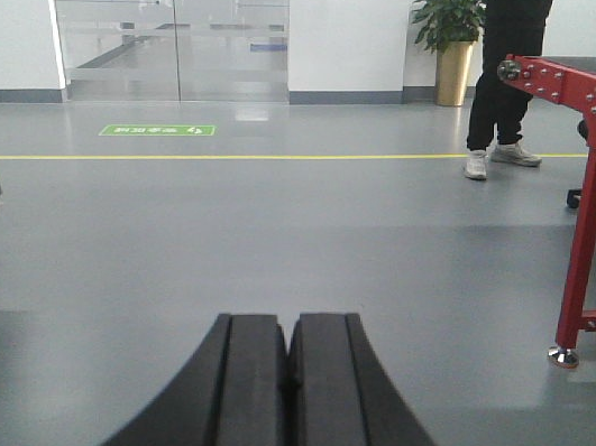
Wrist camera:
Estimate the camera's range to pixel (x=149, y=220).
2.40 m.

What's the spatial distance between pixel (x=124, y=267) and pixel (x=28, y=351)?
0.50 m.

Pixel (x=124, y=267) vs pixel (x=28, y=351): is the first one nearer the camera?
No.

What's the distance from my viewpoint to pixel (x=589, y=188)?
1.45 m.

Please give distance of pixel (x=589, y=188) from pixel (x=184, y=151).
2.40 m.

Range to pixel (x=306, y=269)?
2.05 m.

